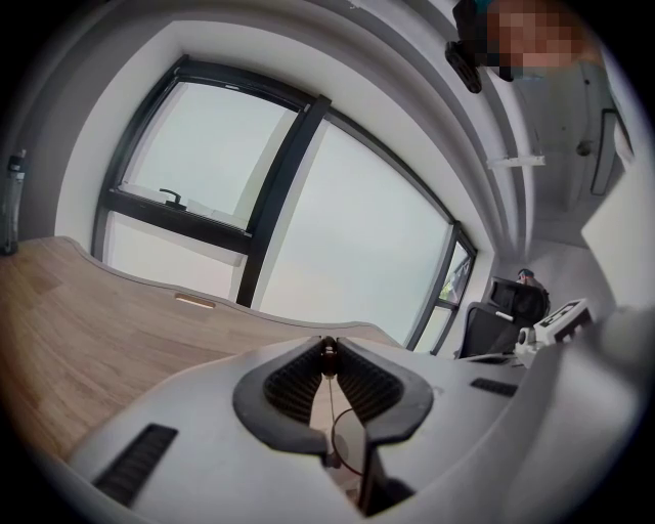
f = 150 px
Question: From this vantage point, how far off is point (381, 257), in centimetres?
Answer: 108.6 cm

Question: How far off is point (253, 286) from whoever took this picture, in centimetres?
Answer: 68.6 cm

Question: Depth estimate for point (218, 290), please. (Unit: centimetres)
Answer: 69.7 cm

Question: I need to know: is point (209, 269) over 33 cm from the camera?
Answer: yes

